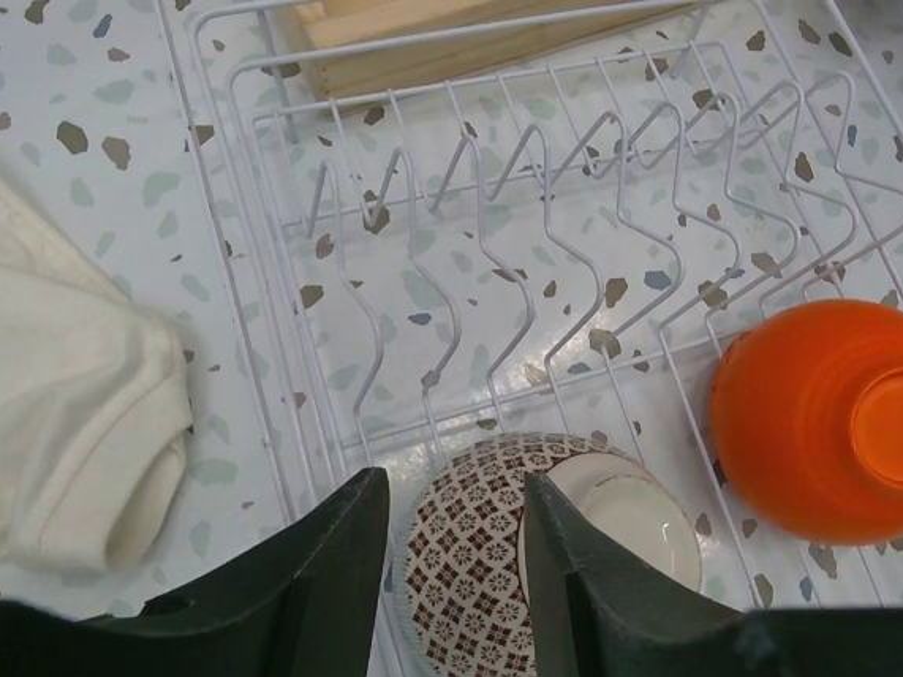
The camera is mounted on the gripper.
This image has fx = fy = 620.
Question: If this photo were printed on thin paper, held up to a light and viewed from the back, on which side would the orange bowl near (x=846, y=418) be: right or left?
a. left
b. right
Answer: a. left

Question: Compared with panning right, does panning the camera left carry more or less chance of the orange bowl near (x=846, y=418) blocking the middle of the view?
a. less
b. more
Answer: a. less

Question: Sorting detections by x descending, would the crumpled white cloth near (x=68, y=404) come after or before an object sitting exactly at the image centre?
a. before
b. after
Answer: b. after

